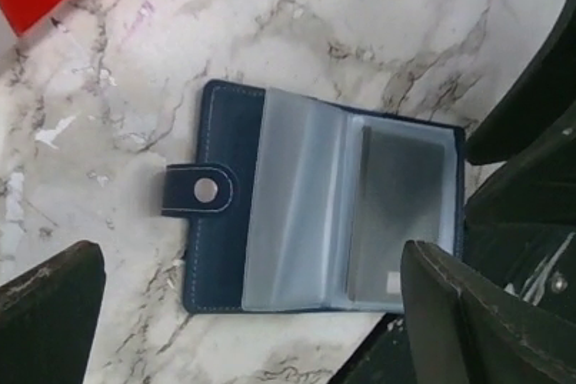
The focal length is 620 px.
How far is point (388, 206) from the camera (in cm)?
31.6
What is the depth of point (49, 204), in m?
0.246
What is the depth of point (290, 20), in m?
0.303
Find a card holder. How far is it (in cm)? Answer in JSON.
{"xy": [318, 183], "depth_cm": 29.1}
